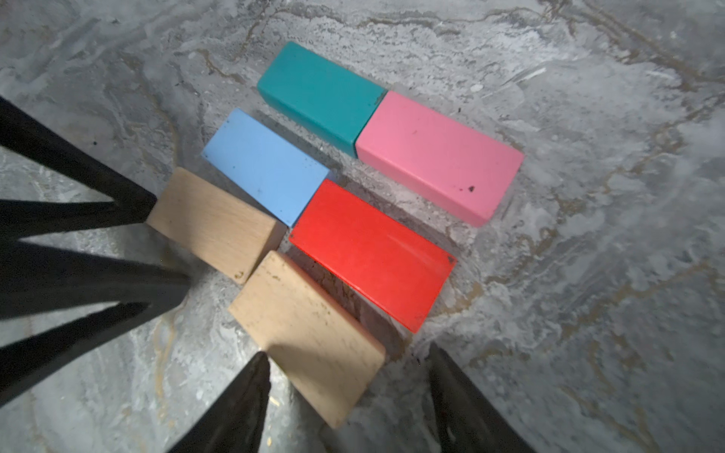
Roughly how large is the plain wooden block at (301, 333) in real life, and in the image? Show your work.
True span ~ 5.6 cm
Opposite edges: (248, 281), (362, 392)
Span in pixels = sqrt((362 - 248)**2 + (392 - 281)**2) = 159 px
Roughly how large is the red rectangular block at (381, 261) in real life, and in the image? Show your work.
True span ~ 5.8 cm
Opposite edges: (304, 211), (436, 296)
Span in pixels = sqrt((436 - 304)**2 + (296 - 211)**2) = 157 px
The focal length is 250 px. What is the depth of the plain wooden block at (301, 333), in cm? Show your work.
Depth = focal length * true span / span in pixels = 250 * 5.6 / 159 = 8.8 cm
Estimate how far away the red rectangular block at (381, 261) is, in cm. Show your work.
Depth = focal length * true span / span in pixels = 250 * 5.8 / 157 = 9.2 cm
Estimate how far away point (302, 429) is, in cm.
9.8
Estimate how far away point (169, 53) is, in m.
0.15
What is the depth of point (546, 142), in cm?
10.8
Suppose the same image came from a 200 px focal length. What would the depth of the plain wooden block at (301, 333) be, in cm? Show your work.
Depth = focal length * true span / span in pixels = 200 * 5.6 / 159 = 7.0 cm
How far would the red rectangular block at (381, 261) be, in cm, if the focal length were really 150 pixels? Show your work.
Depth = focal length * true span / span in pixels = 150 * 5.8 / 157 = 5.5 cm
